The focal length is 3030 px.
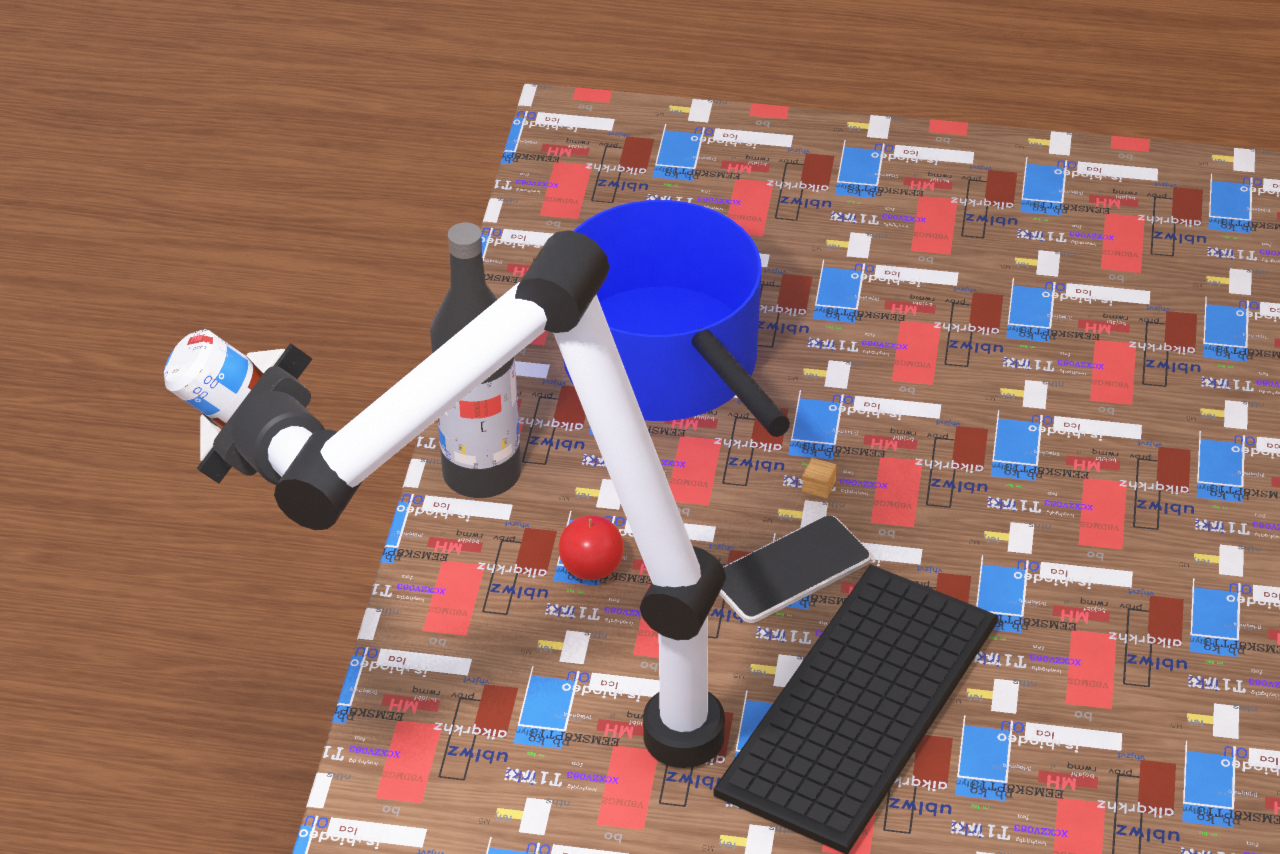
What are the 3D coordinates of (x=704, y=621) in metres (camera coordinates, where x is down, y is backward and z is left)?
(0.162, -2.530, -0.054)

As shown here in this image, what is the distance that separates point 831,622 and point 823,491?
0.169 metres

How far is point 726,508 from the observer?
2.871 m

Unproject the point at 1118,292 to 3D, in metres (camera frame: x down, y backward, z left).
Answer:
(-0.137, -3.078, -0.486)

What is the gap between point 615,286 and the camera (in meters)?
3.073

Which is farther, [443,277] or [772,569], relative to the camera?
[443,277]

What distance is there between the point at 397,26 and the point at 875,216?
1683mm

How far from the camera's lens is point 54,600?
384.3cm

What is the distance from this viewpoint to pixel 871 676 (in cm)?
270.0

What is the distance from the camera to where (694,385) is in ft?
9.607

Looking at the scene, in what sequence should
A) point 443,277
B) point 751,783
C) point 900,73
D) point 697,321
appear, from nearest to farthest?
point 751,783, point 697,321, point 443,277, point 900,73

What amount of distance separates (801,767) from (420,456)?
21.00 inches

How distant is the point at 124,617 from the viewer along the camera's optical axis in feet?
12.537

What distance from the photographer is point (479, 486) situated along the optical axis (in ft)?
9.429

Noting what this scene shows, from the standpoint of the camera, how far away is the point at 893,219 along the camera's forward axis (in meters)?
3.163

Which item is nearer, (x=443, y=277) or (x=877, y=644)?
(x=877, y=644)

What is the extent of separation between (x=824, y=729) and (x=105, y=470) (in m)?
1.615
